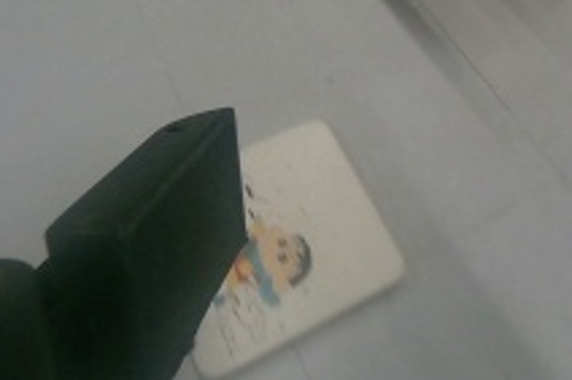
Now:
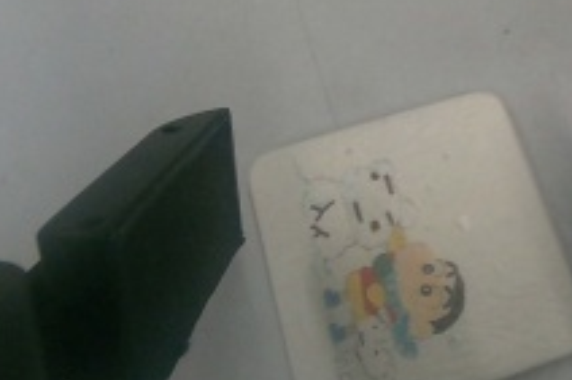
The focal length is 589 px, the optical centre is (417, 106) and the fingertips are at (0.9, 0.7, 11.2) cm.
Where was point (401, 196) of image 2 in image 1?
[258, 198]
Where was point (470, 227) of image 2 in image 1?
[312, 211]
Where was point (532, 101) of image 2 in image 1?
[352, 123]
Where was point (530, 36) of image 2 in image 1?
[346, 80]
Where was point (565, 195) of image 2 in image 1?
[381, 182]
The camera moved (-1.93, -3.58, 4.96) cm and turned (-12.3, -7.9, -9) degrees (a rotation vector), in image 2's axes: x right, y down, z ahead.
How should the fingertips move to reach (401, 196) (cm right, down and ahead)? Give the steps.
Match in image 1: (258, 198)
Lens distortion: small
Corrected for the turn = (258, 198) rotated by (12.3, 7.9, 9) degrees = (341, 51)
Shift in y = 51 - 196 = -145 px
Pixels from centre = 51 - 106 = -55 px
Depth = (focal length * move down - pixels from centre * move ahead) / shift = (589 * (-3.58) - (-55) * 4.96) / (-145) = (-2108.62 - (-272.8)) / (-145) = -1835.82 / (-145) = 12.7 cm
Right of the camera = (x - centre x) * depth / focal length = (401 - 417) * 12.7 / 589 = -0.3 cm
Down from the camera = (y - centre y) * depth / focal length = (196 - 106) * 12.7 / 589 = 1.9 cm
From the fingertips = (right, down, depth) - fingertips = (-0.3, 1.9, 12.7) - (0.9, 0.7, 11.2) = (-1.2, 1.2, 1.5) cm
Would closing now pinch that exact spot? maybe
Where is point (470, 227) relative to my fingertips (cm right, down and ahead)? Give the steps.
Match in image 1: (312, 211)
Lens distortion: small
Corrected for the turn = (312, 211) rotated by (12.3, 7.9, 9) degrees = (390, 72)
Shift in y = 72 - 227 = -155 px
Pixels from centre = 72 - 106 = -34 px
Depth = (focal length * move down - pixels from centre * move ahead) / shift = (589 * (-3.58) - (-34) * 4.96) / (-155) = (-2108.62 - (-168.64)) / (-155) = -1939.98 / (-155) = 12.5 cm
Right of the camera = (x - centre x) * depth / focal length = (470 - 417) * 12.5 / 589 = 1.1 cm
Down from the camera = (y - centre y) * depth / focal length = (227 - 106) * 12.5 / 589 = 2.6 cm
From the fingertips = (right, down, depth) - fingertips = (1.1, 2.6, 12.5) - (0.9, 0.7, 11.2) = (0.2, 1.9, 1.3) cm
Would closing now pinch that exact spot? no
